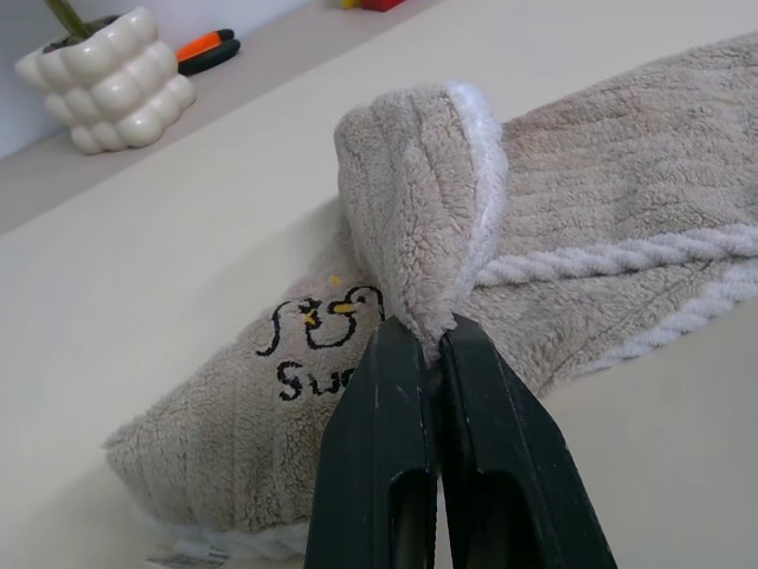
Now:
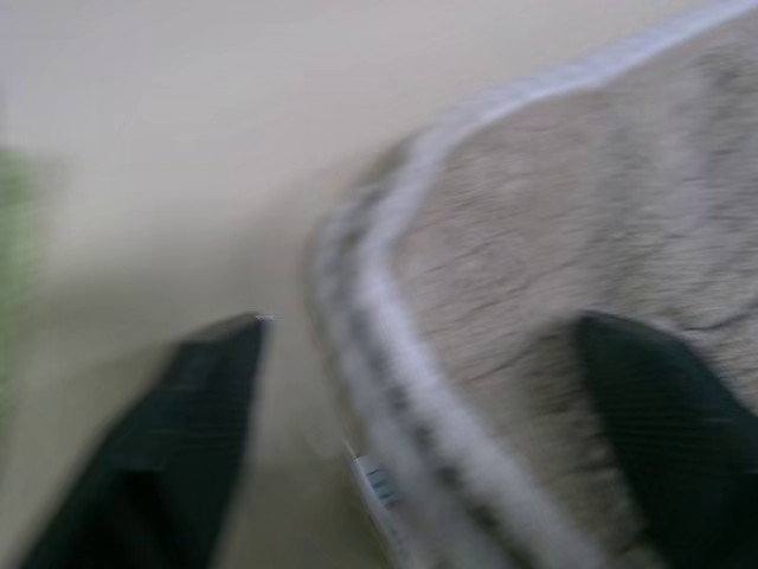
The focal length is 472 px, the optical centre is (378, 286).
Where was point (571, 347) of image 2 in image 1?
out of view
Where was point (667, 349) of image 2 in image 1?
on the gripper
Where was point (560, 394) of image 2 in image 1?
out of view
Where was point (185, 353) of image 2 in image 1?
on the gripper
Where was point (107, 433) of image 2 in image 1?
on the gripper
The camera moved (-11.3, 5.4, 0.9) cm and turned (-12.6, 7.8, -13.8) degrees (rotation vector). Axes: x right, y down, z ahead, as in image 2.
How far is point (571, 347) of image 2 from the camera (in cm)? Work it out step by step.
In image 1: out of view, so can't triangulate
Depth by eye ≈ 9.5 cm
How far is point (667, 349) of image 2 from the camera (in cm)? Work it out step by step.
In image 1: it moves with the camera, so can't triangulate
Depth by eye ≈ 7.3 cm
